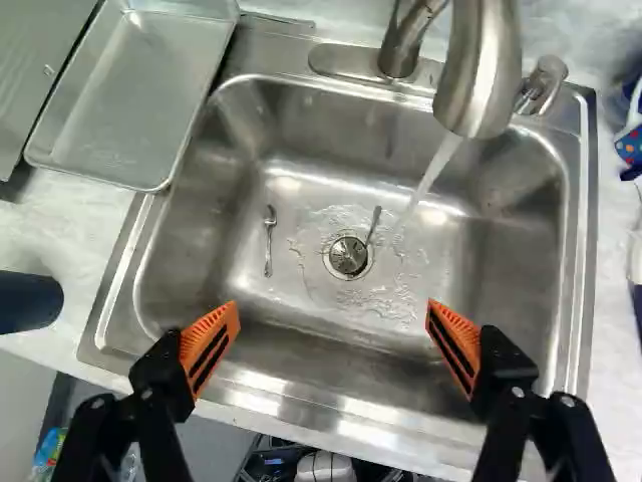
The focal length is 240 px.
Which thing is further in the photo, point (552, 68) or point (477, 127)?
point (552, 68)

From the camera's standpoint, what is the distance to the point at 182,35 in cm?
35.9

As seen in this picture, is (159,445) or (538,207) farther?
(538,207)

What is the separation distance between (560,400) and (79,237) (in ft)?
1.62

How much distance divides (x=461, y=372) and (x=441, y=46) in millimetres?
433

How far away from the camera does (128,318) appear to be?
299 millimetres

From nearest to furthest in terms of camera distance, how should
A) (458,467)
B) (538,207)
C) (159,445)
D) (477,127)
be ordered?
(159,445), (477,127), (458,467), (538,207)

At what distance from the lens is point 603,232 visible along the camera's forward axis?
308mm

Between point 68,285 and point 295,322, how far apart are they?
1.136ft

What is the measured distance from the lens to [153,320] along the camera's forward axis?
30.2 cm

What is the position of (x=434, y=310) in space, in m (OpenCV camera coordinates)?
(0.073, 0.041, 0.165)

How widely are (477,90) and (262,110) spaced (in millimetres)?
360

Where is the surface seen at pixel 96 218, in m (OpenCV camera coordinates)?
(-0.316, -0.045, 0.319)

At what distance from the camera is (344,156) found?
1.543 ft

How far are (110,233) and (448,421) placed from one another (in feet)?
1.60

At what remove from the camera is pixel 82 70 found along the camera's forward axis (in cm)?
34.4

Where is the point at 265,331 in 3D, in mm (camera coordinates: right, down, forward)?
(-119, 149, 443)

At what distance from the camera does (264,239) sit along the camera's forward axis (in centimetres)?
52.2

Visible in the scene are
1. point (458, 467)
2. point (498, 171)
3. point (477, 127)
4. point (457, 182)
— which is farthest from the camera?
point (457, 182)

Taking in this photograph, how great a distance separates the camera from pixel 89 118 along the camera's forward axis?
0.34 meters

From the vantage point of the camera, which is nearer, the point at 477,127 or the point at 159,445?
the point at 159,445

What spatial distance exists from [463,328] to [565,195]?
12.66 inches

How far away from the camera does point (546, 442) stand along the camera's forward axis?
0.330 ft
